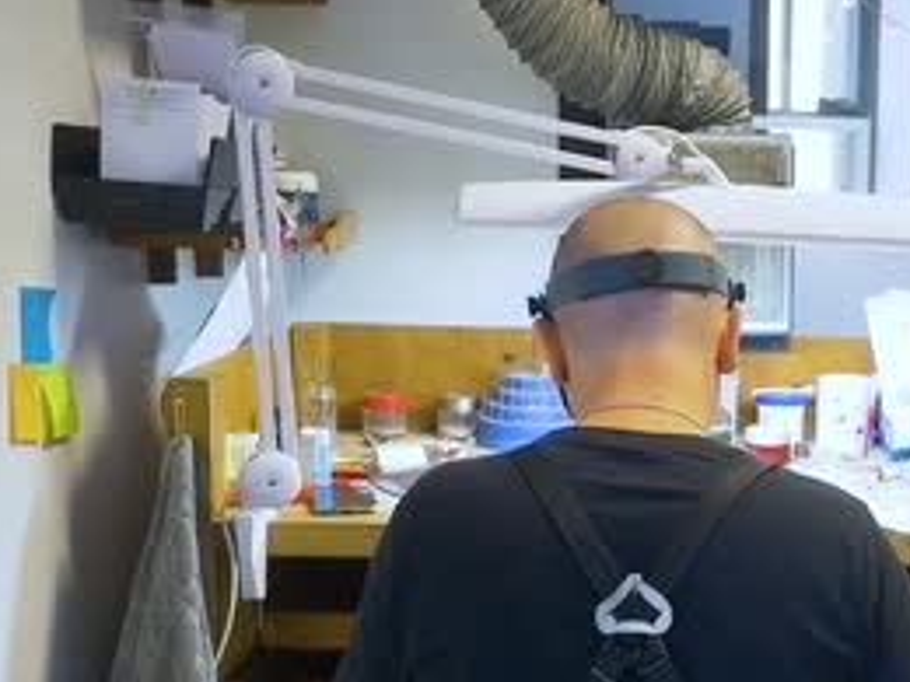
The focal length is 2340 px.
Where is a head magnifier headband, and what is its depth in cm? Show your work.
Location: (638, 278)
Edge pixels: (530, 299), (729, 271)
Size in pixels = √((729 - 530)² + (299 - 271)²) = 201 px
Real size ≈ 17.4 cm
Distance = focal length · real size / size in pixels = 2340 · 17.4 / 201 = 202.6 cm
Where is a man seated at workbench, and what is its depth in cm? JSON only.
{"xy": [652, 606], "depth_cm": 191.2}
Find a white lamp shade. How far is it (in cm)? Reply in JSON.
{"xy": [740, 211], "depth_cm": 233.8}
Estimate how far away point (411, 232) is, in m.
3.144
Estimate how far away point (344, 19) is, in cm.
308.1
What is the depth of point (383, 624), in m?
2.011
